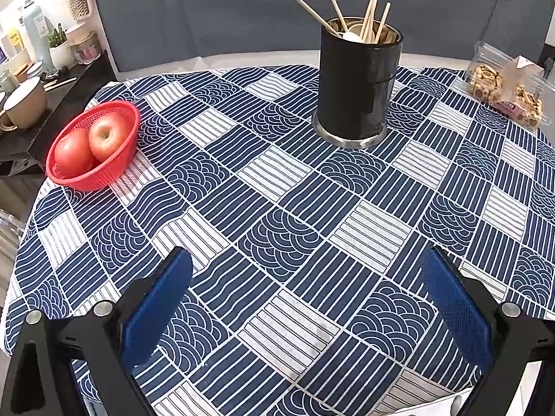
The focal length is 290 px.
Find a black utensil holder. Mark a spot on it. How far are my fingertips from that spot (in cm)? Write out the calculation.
Where the fingertips would meet: at (304, 243), depth ≈ 13.1 cm
Black utensil holder: at (358, 85), depth ≈ 33.6 cm
Ahead = object depth - fingertip depth = 33.6 - 13.1 = 20.5 cm
Right of the fingertips ≈ 6.6 cm
Down from the fingertips ≈ -13.8 cm
Straight-line distance = √(ahead² + right² + down²) = √(20.5² + 6.6² + (-13.8)²) = 25.6 cm
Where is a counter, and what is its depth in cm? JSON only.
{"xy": [287, 219], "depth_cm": 33.0}
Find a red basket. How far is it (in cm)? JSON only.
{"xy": [93, 150], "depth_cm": 32.3}
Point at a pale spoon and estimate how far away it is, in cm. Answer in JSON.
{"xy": [352, 35], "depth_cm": 31.9}
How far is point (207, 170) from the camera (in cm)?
37.7
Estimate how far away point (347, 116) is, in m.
0.38
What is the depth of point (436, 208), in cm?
34.1
